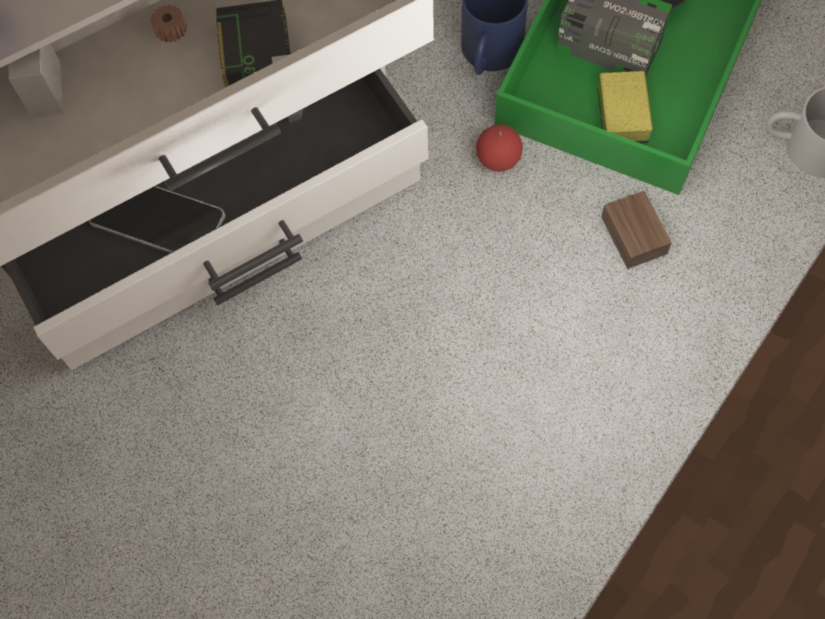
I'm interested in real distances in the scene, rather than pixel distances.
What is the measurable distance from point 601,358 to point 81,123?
67.3 cm

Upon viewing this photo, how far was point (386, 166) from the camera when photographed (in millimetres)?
1433

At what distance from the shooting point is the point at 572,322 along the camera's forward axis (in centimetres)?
149.4

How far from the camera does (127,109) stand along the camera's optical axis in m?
1.201

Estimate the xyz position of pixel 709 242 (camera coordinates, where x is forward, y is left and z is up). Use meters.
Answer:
(1.531, -0.378, 0.085)

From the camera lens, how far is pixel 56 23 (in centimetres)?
114.0

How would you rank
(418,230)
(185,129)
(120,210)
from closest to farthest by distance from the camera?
(185,129)
(120,210)
(418,230)

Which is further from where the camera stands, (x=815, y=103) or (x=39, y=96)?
(x=815, y=103)

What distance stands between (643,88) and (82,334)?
2.551 ft

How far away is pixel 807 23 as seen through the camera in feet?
5.433

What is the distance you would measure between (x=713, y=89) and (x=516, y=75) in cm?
27.2

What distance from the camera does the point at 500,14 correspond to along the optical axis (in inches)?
65.18

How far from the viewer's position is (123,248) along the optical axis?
1439 mm

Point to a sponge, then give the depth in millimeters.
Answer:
(625, 105), 1569 millimeters

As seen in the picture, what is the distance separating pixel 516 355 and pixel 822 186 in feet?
1.525

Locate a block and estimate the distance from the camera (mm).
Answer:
(636, 229), 1503 mm

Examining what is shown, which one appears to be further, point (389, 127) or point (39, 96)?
point (389, 127)

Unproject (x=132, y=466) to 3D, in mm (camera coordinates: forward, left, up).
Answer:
(1438, 334, -187)

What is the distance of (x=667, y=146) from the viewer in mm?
1584
